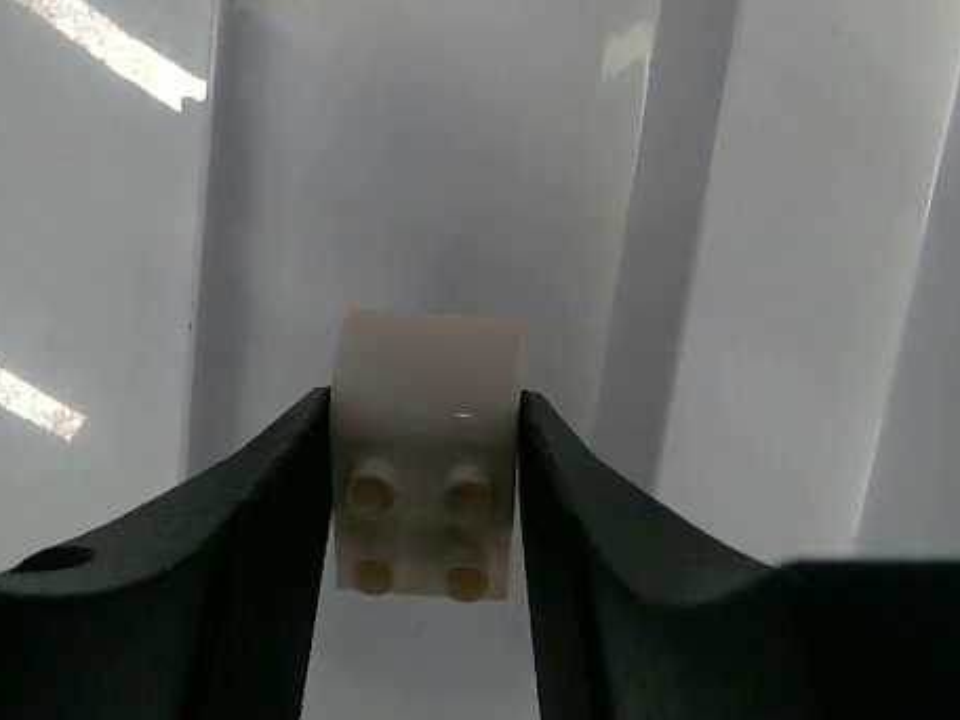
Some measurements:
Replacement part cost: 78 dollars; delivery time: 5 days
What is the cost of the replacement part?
78 dollars

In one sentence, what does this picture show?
A robot-style gripper is grasping a light-coloured building block over a shiny whitish surface.

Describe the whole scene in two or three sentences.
Two black gripper fingers hold a pale, studded toy brick between them. Behind it is a smooth, glossy whitish surface with raised edges or ridges running up the picture. Bright streaks of light fall on the surface at the left.

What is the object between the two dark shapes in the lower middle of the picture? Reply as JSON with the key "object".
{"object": "pale toy building brick with studs"}

